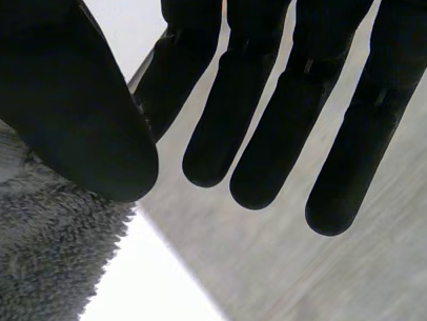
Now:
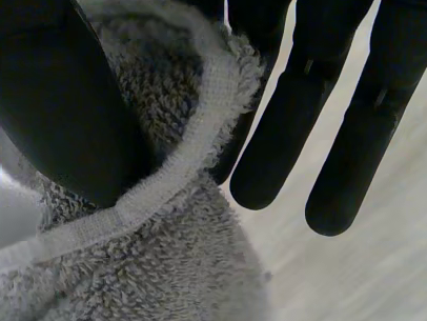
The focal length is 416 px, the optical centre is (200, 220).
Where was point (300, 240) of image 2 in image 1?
[327, 259]
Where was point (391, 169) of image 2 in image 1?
[417, 184]
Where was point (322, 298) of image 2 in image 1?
[355, 314]
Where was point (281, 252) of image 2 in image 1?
[309, 268]
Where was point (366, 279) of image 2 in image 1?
[399, 294]
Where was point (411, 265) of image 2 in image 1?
out of view
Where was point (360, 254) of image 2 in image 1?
[391, 269]
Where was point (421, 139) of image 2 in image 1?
out of view
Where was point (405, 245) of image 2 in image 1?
out of view
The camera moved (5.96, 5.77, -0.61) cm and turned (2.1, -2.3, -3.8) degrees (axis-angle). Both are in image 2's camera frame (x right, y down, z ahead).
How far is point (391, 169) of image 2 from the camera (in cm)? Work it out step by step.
Match in image 1: (417, 184)
Lens distortion: small
Without the rotation = (417, 184) rotated by (-2.1, 2.3, 3.8) degrees = (440, 214)
Disparity in x = 440 - 391 = 49 px
Pixels from centre = 440 - 200 = 240 px
Depth = (focal length * move right - pixels from centre * move ahead) / disparity = (416 * 5.96 - 240 * (-0.61)) / 49 = (2479.36 - (-146.4)) / 49 = 2625.76 / 49 = 53.6 cm
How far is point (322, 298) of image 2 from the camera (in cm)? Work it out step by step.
Match in image 1: (355, 314)
Lens distortion: small
Without the rotation = (355, 314) rotated by (-2.1, 2.3, 3.8) degrees = (369, 343)
Disparity in x = 369 - 322 = 47 px
Pixels from centre = 369 - 200 = 169 px
Depth = (focal length * move right - pixels from centre * move ahead) / disparity = (416 * 5.96 - 169 * (-0.61)) / 47 = (2479.36 - (-103.09)) / 47 = 2582.45 / 47 = 54.9 cm
